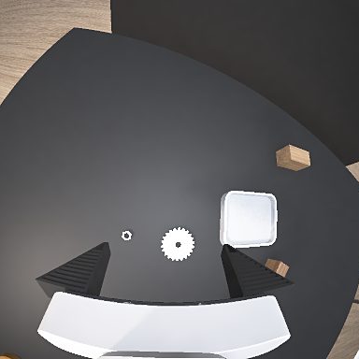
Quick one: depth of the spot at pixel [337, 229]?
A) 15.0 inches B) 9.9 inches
A)
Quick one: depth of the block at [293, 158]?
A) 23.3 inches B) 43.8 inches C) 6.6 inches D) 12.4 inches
D)
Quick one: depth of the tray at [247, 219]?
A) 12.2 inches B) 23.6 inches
A)
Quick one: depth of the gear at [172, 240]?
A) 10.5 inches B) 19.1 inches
A)
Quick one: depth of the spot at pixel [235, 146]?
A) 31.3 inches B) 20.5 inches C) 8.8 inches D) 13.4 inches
D)
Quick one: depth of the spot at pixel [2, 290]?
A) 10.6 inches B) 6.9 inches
B)
